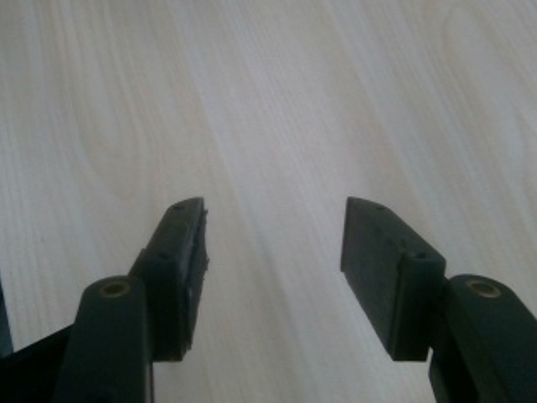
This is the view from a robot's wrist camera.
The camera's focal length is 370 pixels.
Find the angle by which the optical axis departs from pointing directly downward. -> 16 degrees.
